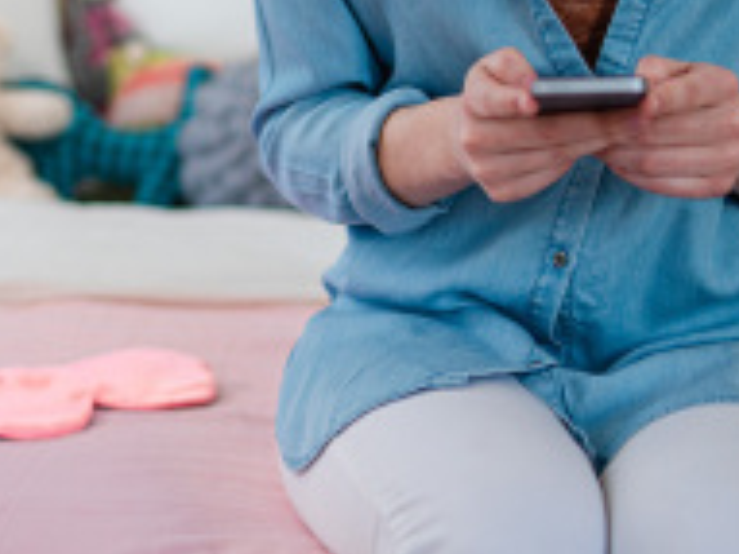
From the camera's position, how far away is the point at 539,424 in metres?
1.12

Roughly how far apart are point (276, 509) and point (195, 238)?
3.00 ft

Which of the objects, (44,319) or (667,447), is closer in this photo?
(667,447)

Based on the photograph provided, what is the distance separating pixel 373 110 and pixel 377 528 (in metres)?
0.27

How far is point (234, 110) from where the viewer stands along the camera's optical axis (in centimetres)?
235

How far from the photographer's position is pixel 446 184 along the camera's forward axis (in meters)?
1.15

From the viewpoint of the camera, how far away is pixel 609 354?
123cm

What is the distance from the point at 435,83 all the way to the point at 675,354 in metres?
0.24

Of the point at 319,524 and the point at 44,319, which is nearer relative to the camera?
the point at 319,524

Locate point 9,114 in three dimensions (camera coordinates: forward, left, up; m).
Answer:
(2.41, 0.45, 0.20)

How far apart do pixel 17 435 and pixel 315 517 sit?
0.36 m

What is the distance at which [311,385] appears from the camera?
47.8 inches

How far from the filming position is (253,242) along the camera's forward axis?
214cm

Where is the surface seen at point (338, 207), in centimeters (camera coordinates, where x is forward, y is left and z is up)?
(122, 2, 4)

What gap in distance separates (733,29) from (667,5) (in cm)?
4

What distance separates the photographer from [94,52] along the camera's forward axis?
255cm

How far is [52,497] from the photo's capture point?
1.27 meters

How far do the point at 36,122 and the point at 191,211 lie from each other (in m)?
0.23

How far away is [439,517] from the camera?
100 cm

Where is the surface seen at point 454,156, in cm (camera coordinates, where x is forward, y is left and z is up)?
(112, -5, 7)
